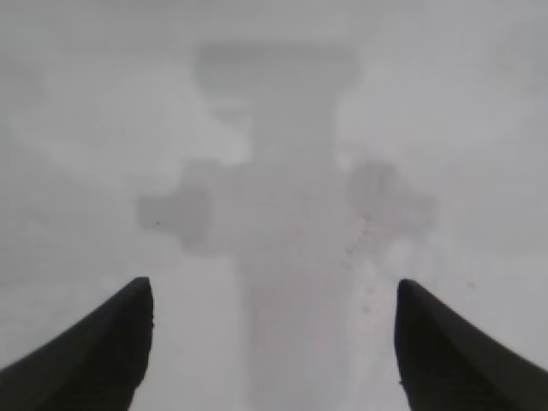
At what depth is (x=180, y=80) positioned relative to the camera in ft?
0.84

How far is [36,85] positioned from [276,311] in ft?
0.64

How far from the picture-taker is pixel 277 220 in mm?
270

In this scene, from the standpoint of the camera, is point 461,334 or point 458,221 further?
point 458,221

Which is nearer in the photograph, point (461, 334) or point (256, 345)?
point (461, 334)

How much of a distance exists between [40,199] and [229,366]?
15.6cm

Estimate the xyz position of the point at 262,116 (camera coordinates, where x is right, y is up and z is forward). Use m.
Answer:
(-0.008, 0.047, 0.261)

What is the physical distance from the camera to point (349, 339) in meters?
0.28

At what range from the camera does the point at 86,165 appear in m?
0.26

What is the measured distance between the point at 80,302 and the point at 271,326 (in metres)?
0.12

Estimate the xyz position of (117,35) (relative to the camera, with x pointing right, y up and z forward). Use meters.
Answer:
(-0.091, 0.092, 0.253)

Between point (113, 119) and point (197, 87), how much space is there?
0.174 ft

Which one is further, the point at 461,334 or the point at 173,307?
the point at 173,307

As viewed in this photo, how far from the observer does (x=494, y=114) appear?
26.2 centimetres

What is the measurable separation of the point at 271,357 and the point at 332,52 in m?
0.19

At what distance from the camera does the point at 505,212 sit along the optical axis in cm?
27.1

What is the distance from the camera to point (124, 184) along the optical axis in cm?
26.6

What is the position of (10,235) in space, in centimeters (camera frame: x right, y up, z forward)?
(-16.1, -2.4, 26.9)

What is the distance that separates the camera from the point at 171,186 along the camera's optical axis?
0.872 feet

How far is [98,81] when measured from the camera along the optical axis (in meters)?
0.26

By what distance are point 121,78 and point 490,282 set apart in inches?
10.09
